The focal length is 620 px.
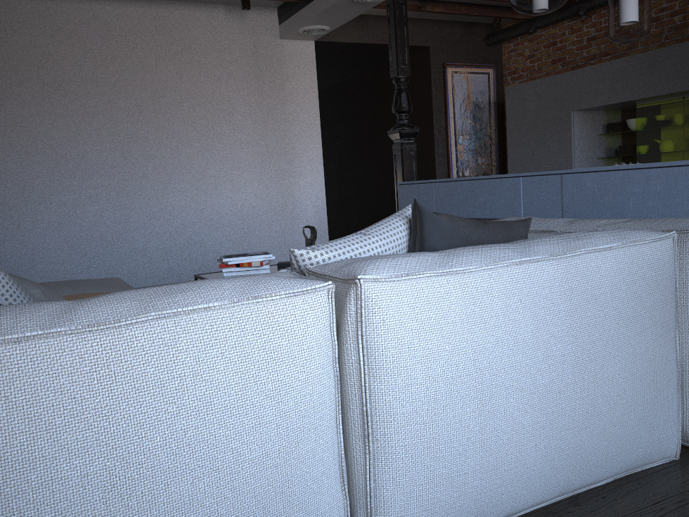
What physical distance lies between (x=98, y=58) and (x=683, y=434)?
5650 millimetres

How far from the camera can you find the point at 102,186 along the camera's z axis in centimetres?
587

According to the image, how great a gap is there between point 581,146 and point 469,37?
2293mm

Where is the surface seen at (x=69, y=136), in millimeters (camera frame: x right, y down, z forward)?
(-2515, -1117, 5711)

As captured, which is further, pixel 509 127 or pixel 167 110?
pixel 509 127

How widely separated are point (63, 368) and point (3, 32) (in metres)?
5.50

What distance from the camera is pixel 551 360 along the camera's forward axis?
1459 millimetres

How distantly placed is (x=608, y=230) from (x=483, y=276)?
0.55m

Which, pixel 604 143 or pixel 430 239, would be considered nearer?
pixel 430 239

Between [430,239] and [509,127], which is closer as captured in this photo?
[430,239]

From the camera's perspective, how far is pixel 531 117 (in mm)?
6645

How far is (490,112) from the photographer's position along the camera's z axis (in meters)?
7.83

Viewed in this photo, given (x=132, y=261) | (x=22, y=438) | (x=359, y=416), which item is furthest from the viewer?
(x=132, y=261)

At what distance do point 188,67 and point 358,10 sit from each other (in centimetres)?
176

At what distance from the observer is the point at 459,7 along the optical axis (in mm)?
6781

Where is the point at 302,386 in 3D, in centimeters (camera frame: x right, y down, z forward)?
(-8, 25, 120)

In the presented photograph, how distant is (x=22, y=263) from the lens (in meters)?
5.61

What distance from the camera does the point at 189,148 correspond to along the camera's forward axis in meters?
6.22

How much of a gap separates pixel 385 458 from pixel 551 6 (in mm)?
3122

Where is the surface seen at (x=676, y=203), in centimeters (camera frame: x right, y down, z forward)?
(149, -25, 281)

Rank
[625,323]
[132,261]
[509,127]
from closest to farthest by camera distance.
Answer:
[625,323] < [132,261] < [509,127]

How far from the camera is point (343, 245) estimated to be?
5.23 ft

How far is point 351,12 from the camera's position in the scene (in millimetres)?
5744
